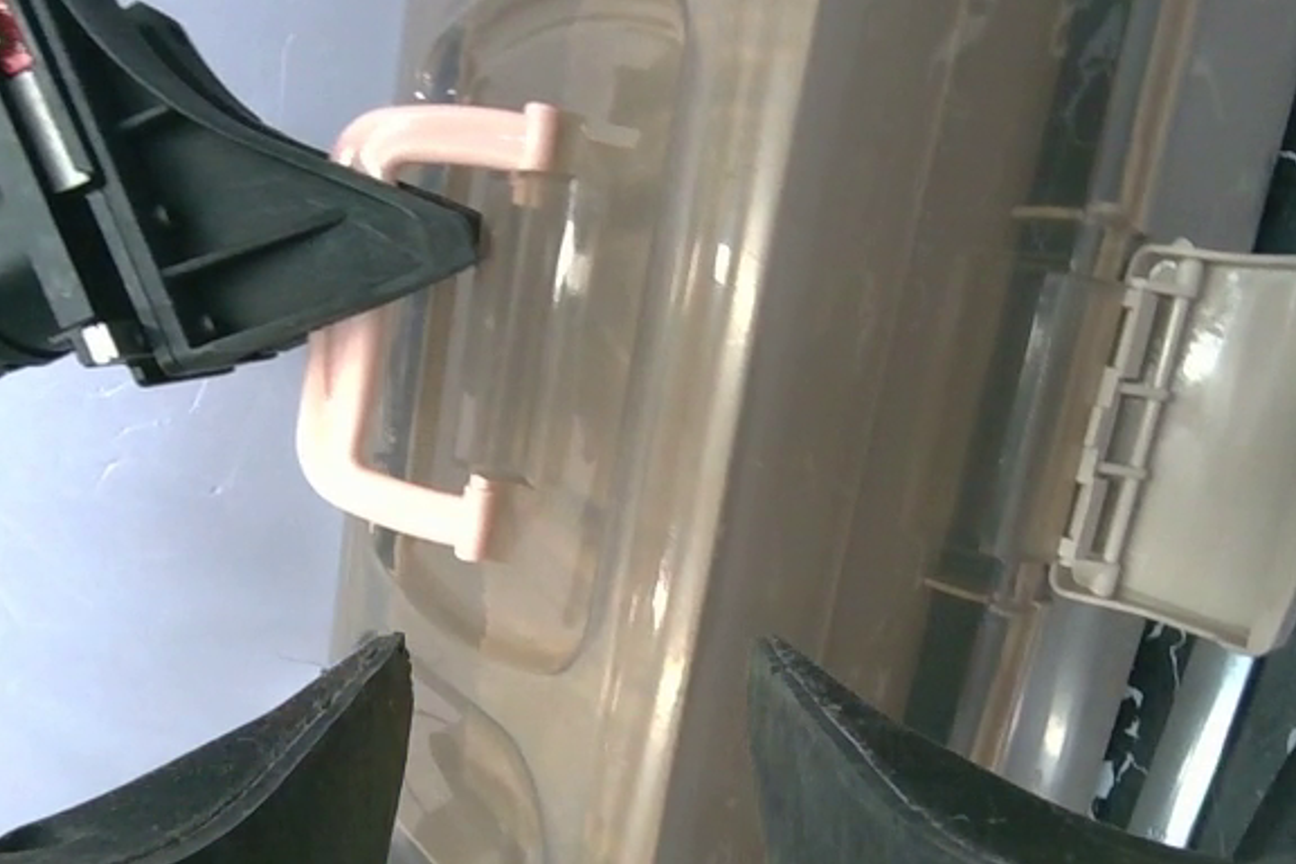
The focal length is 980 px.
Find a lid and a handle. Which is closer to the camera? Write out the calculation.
Lid: at (1238, 394), depth ≈ 22.1 cm
Handle: at (403, 136), depth ≈ 25.2 cm
Compare the depths: 22.1 < 25.2
Answer: lid
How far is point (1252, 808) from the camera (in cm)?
30.2
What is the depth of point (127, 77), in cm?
23.6
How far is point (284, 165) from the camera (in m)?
0.243
